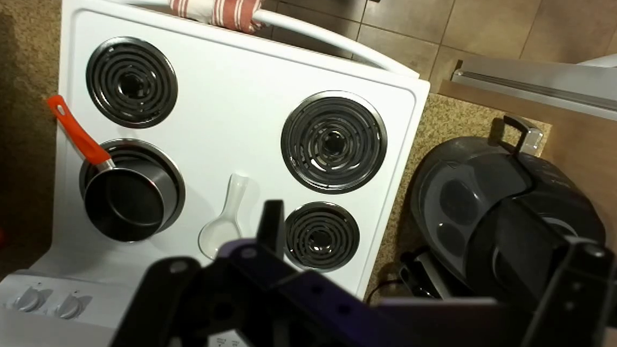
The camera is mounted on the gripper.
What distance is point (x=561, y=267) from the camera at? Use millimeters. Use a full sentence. The camera sees point (x=561, y=267) at a depth of 107 mm.
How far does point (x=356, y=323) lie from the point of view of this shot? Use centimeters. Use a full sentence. The camera is separated from point (x=356, y=323) by 8.1 cm.
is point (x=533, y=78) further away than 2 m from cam Nope.
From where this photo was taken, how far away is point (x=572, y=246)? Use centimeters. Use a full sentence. The depth of point (x=572, y=246) is 12.3 cm.
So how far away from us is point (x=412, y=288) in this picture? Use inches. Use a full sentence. Point (x=412, y=288) sits 33.6 in from the camera.
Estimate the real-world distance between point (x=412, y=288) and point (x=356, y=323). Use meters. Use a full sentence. The estimated distance from point (x=356, y=323) to point (x=412, y=288) is 0.833 m.
